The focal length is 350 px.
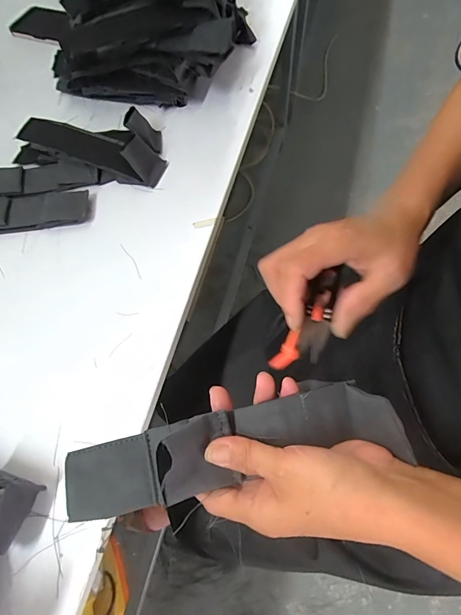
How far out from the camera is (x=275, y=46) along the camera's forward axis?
0.540m

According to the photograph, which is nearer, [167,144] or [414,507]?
[414,507]

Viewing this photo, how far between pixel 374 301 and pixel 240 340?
274 mm

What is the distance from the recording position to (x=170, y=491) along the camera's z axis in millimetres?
204

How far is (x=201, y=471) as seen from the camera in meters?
0.217

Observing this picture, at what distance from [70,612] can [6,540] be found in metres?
0.075

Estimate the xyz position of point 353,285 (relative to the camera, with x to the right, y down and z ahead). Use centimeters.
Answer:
(8.2, -1.5, 23.4)

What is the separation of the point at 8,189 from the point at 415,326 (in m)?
0.509

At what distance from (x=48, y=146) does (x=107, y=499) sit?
451mm

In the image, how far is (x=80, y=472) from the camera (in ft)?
0.732

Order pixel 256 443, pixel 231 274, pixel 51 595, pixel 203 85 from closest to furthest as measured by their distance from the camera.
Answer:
pixel 256 443 → pixel 51 595 → pixel 203 85 → pixel 231 274

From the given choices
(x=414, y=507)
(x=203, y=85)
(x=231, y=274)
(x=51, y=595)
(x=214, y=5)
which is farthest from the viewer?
(x=231, y=274)

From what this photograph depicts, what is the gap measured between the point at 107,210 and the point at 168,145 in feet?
0.416

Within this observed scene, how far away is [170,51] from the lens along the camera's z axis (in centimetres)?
47.0

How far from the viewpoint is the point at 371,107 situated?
162.7 cm

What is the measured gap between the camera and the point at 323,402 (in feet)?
0.760

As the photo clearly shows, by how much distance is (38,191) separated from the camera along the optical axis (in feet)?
1.496

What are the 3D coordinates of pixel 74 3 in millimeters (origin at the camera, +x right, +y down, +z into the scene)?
(-203, -395, 456)

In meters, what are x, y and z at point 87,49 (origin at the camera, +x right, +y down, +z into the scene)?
(-0.188, -0.340, 0.462)

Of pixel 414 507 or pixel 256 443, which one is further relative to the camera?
pixel 256 443

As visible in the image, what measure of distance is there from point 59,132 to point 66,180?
0.273 ft

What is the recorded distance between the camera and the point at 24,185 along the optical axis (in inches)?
18.20

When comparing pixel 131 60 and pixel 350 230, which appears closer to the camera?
pixel 350 230
